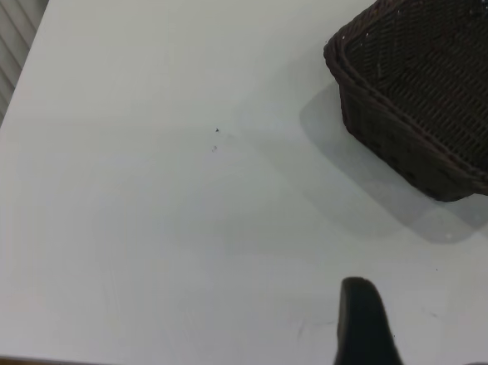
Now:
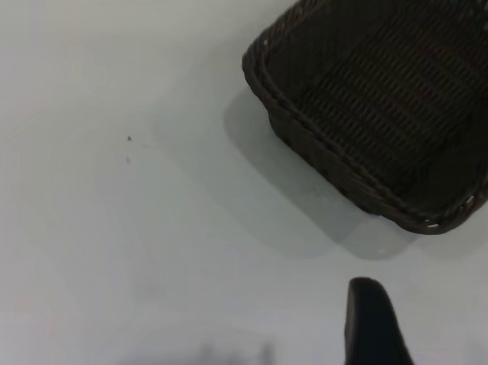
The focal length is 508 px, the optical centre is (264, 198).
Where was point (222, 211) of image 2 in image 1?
[296, 193]
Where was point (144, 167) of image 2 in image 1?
[228, 153]
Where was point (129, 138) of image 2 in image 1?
[216, 129]
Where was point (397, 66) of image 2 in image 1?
[461, 77]
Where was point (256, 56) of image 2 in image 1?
[336, 46]
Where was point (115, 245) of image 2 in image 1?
[199, 215]
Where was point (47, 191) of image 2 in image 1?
[144, 168]
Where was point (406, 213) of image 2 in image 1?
[474, 175]
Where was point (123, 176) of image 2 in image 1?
[209, 159]
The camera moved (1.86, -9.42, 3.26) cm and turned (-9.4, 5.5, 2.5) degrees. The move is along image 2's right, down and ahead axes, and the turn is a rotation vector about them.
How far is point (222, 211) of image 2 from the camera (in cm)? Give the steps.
Match in image 1: (296, 193)
Lens distortion: small
Without the rotation = (296, 193) rotated by (9.4, -5.5, -2.5) degrees = (245, 108)
Disparity in y = 108 - 211 = -103 px
Pixels from centre = 108 - 198 = -90 px
Depth = (focal length × move down - pixels from centre × move ahead) / disparity = (508 × (-9.42) - (-90) × 3.26) / (-103) = (-4785.36 - (-293.4)) / (-103) = -4491.96 / (-103) = 43.6 cm
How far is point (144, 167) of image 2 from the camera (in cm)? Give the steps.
Match in image 1: (228, 153)
Lens distortion: small
Without the rotation = (228, 153) rotated by (9.4, -5.5, -2.5) degrees = (173, 69)
Disparity in y = 69 - 167 = -98 px
Pixels from centre = 69 - 198 = -129 px
Depth = (focal length × move down - pixels from centre × move ahead) / disparity = (508 × (-9.42) - (-129) × 3.26) / (-98) = (-4785.36 - (-420.54)) / (-98) = -4364.82 / (-98) = 44.5 cm
